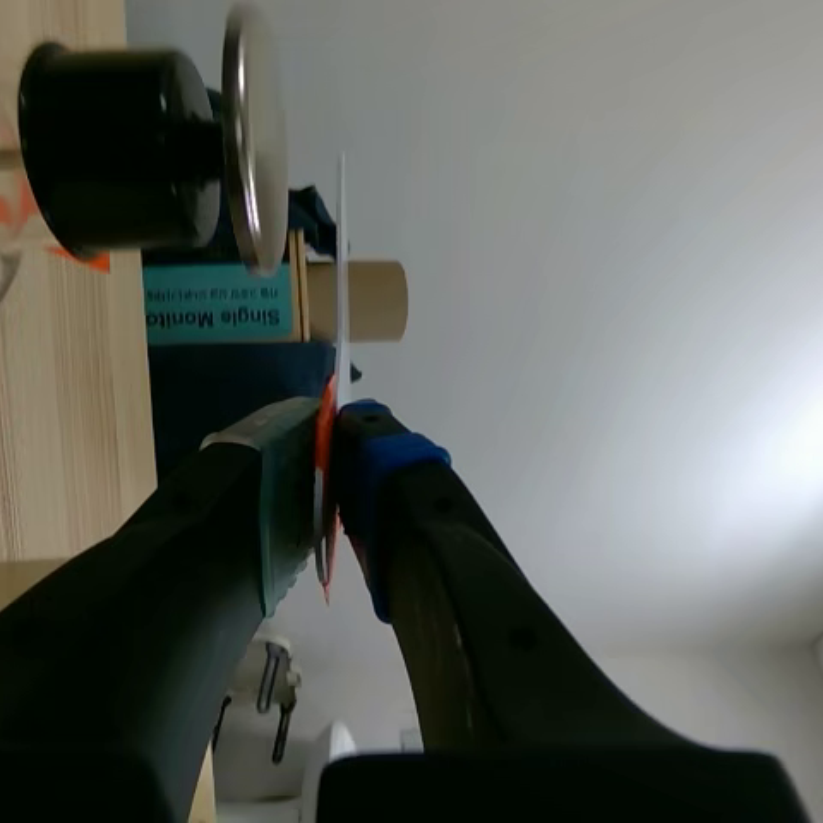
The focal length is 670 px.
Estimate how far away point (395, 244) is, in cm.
112.4
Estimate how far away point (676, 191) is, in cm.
107.3
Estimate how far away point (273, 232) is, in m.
0.131
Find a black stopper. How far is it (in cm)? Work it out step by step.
Location: (122, 150)
Opposite edges: (120, 52), (120, 247)
Span in the image = 247 − 52 = 195 px
Physical span ≈ 3.3 cm
Depth = focal length × physical span / span in the image = 670 × 3.3 / 195 = 11.3 cm
